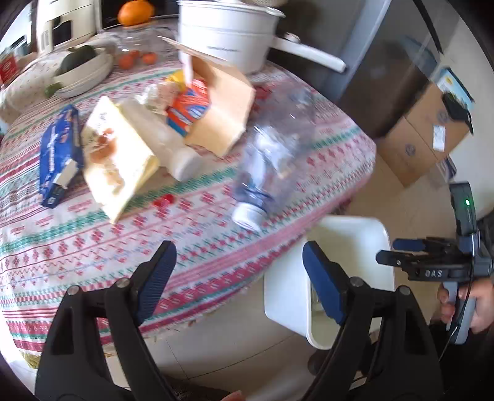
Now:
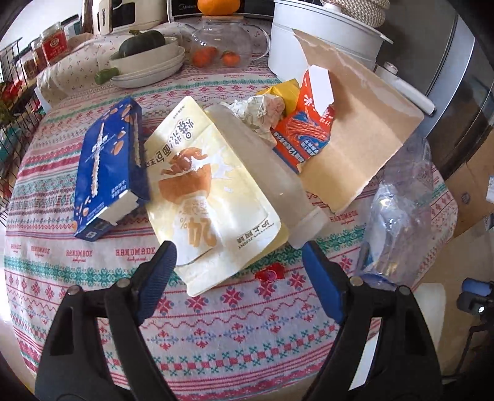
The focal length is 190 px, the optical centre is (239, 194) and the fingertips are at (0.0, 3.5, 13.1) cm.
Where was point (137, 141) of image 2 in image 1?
[77, 132]
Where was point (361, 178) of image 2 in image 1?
[237, 126]
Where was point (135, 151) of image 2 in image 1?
[75, 138]
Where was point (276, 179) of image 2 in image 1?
[157, 135]
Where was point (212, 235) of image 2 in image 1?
[119, 178]
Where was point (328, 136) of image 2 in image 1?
[209, 101]
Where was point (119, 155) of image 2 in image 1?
[66, 142]
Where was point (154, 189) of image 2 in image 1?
[87, 159]
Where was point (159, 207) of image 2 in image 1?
[90, 169]
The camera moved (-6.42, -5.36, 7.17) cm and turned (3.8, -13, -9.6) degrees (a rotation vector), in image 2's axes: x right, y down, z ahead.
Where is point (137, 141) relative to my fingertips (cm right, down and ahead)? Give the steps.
Same point in image 1: (77, 132)
Lens distortion: too large to triangulate
Depth ≈ 15.9 cm
Right of the camera ≈ -9.7 cm
Down from the camera ≈ -5.1 cm
From the fingertips = (right, down, depth) - fingertips = (-9.7, -5.1, 15.9) - (0.0, 3.5, 13.1) = (-9.7, -8.6, 2.8) cm
If I closed now, would that point be between the fingertips? no
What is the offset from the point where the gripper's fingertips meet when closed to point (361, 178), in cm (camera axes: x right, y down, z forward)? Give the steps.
Same point in image 1: (237, 126)
Lens distortion: too large to triangulate
Depth ≈ 17.4 cm
Right of the camera ≈ 13.2 cm
Down from the camera ≈ -1.7 cm
From the fingertips = (right, down, depth) - fingertips = (13.2, -1.7, 17.4) - (0.0, 3.5, 13.1) = (13.2, -5.2, 4.3) cm
If I closed now, would that point be between the fingertips? no
